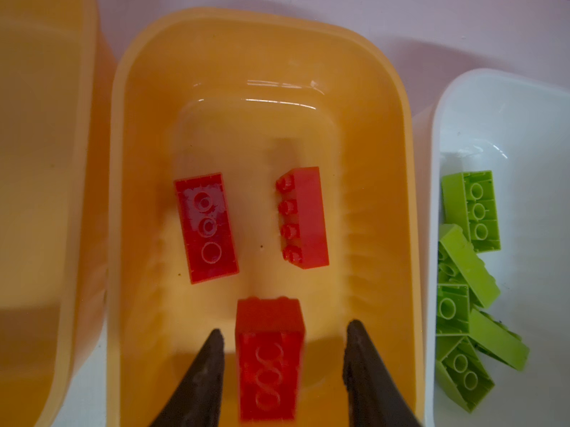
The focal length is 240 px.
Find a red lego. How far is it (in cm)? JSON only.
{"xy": [203, 209], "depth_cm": 15.8}
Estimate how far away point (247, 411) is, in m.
0.097
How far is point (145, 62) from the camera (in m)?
0.123
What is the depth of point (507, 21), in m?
0.253
